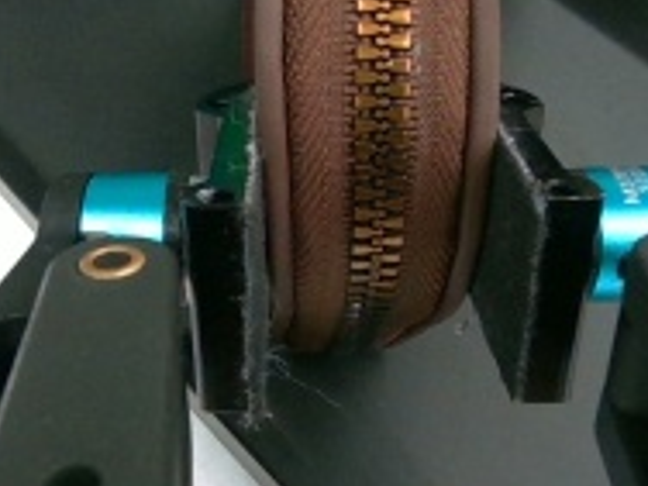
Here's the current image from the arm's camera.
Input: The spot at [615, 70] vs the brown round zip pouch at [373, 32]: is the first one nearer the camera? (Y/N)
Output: N
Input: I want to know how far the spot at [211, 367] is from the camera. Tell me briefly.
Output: Estimated at 89 mm.
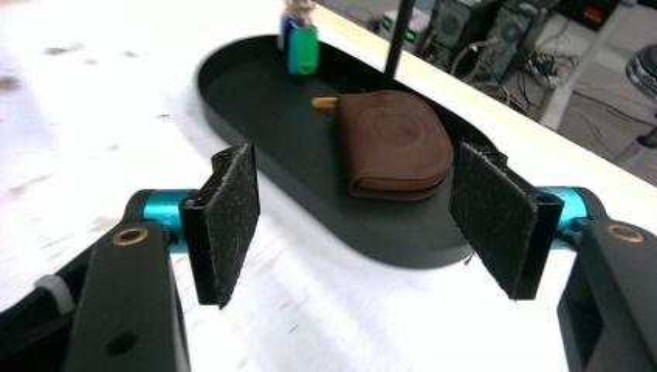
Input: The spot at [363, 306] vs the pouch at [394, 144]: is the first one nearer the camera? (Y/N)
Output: Y
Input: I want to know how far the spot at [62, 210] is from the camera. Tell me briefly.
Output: Estimated at 234 mm.
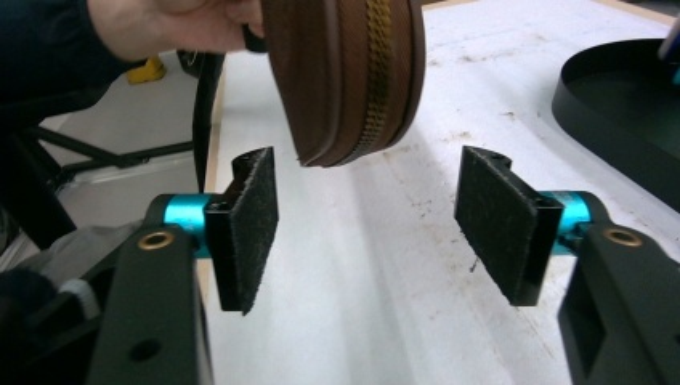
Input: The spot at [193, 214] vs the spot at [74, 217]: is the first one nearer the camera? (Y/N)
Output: Y
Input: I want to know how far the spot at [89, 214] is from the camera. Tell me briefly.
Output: Estimated at 1356 mm.
